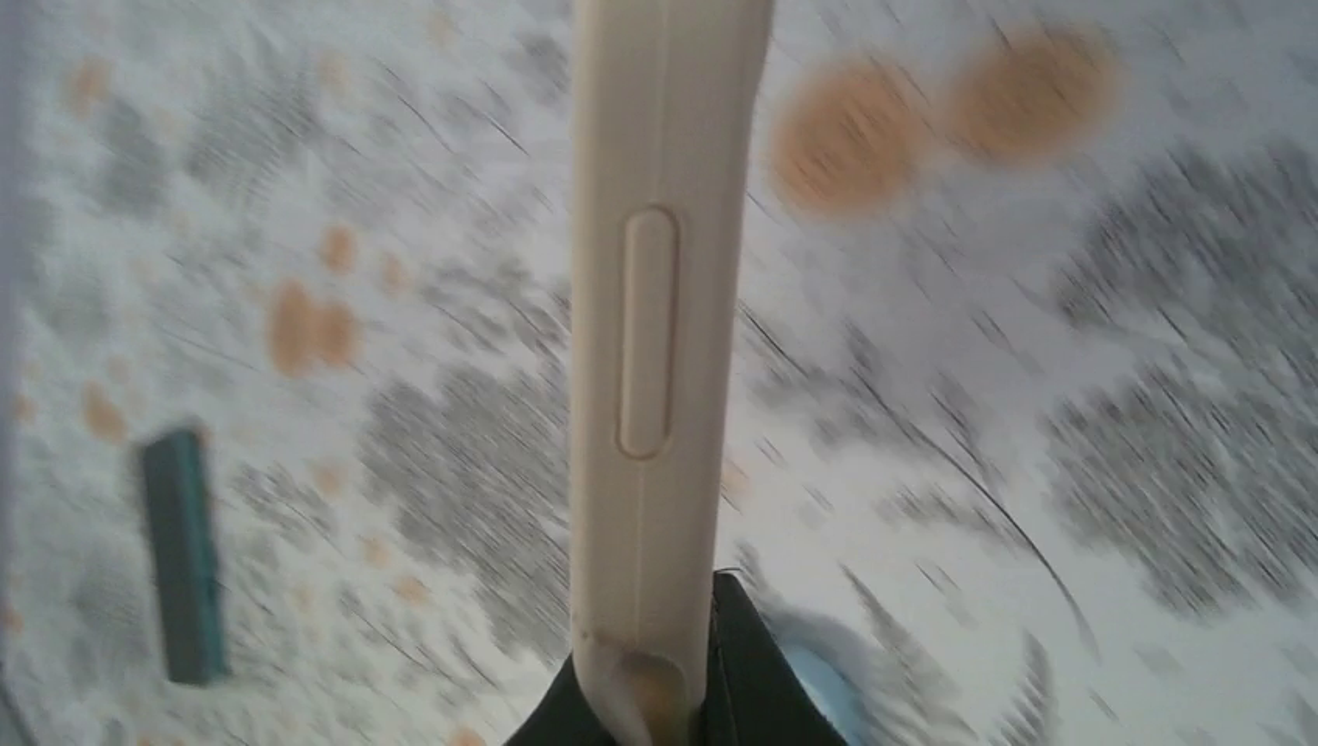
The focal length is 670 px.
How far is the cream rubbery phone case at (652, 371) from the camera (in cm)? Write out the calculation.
Physical span: about 1.2 cm
Endpoints: (572, 369), (727, 373)
Apparent span = sqrt((727 - 572)^2 + (373 - 369)^2) = 155 px
Depth = focal length * physical span / apparent span = 670 * 1.2 / 155 = 5.2 cm
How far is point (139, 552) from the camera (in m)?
0.441
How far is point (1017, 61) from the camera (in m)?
0.147
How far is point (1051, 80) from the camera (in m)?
0.143
